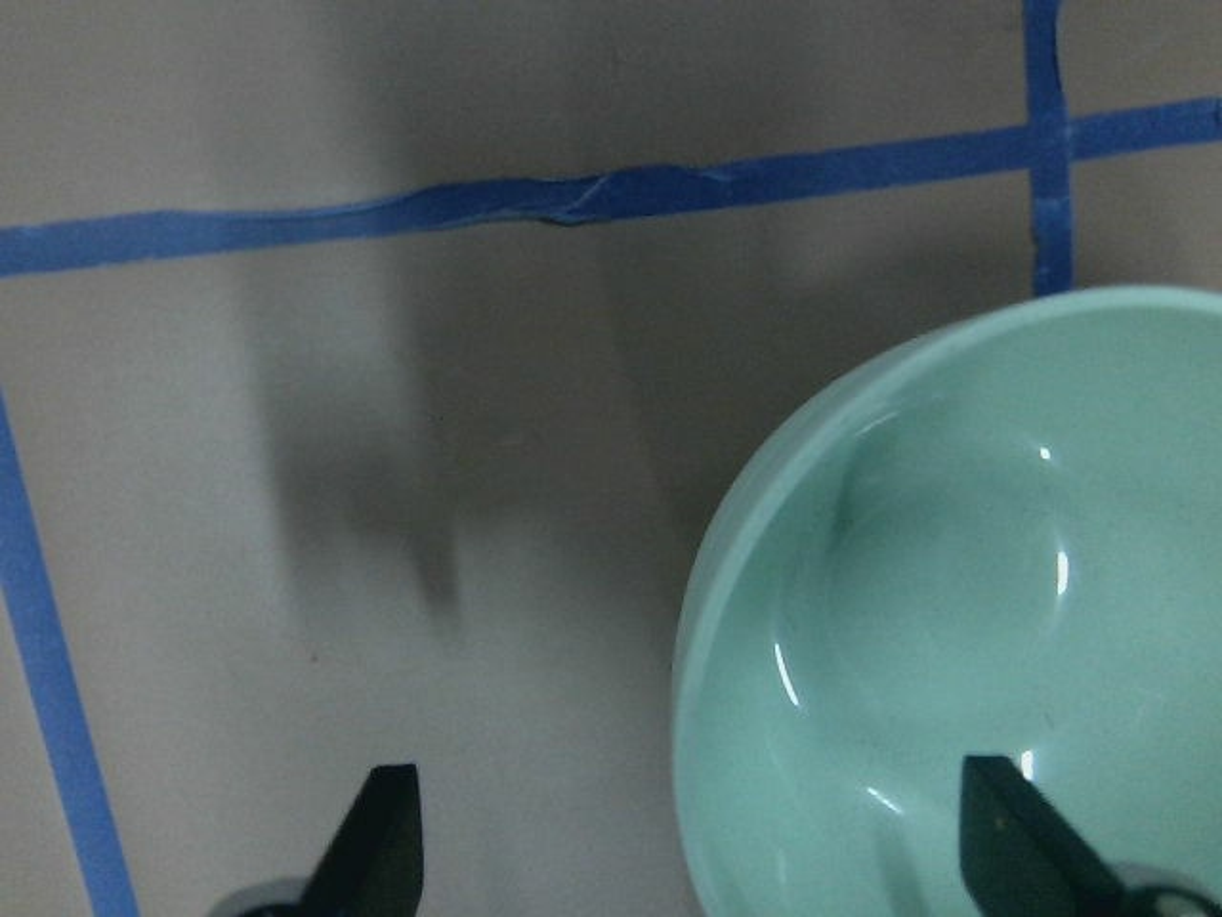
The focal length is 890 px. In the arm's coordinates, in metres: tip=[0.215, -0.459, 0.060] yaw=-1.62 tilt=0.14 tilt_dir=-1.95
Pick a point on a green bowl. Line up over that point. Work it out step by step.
Green bowl: pixel (961, 562)
Spot straight below the gripper: (684, 779)
Gap right in the image ≈ 0.077 m
Gap up in the image ≈ 0.023 m
Image right, in the arm's axes = (cos(yaw), sin(yaw)) = (cos(-1.62), sin(-1.62)) = (-0.049, -0.999)
Image up, in the arm's axes = (-sin(yaw), cos(yaw)) = (0.999, -0.049)
Move = gap right * image right + gap up * image up = 0.077 * (-0.049, -0.999) + 0.023 * (0.999, -0.049) = (0.019, -0.078) m
New position = tip + move = (0.215, -0.459) + (0.019, -0.078) = (0.234, -0.537) m
Length of the move = sqrt(0.019^2 + (-0.078)^2) = 0.080 m
Already lined up (within 0.02 m)? 0.080 >= 0.02, so no
